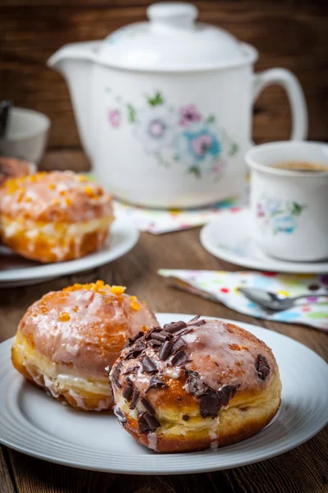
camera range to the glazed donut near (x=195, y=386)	21.0 inches
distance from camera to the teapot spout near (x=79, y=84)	36.4 inches
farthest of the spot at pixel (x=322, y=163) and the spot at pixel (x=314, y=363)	The spot at pixel (x=322, y=163)
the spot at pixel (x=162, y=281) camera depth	29.9 inches
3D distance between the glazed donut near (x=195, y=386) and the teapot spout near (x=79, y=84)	17.6 inches
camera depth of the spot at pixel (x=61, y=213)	29.9 inches
